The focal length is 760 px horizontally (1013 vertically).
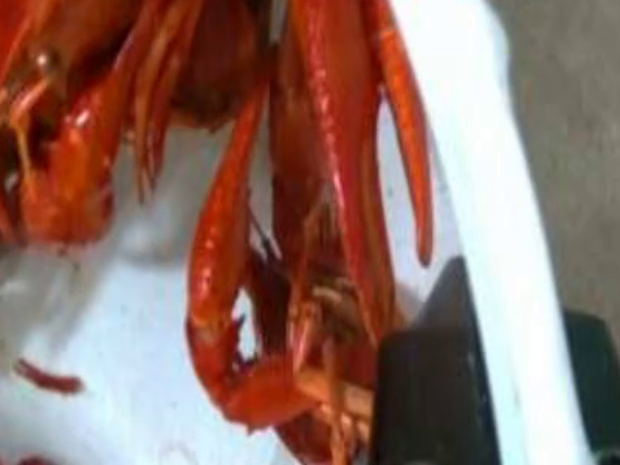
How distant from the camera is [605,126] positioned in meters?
0.647

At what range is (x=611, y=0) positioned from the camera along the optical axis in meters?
0.629

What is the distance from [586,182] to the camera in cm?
66.1

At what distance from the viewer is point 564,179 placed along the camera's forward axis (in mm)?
668
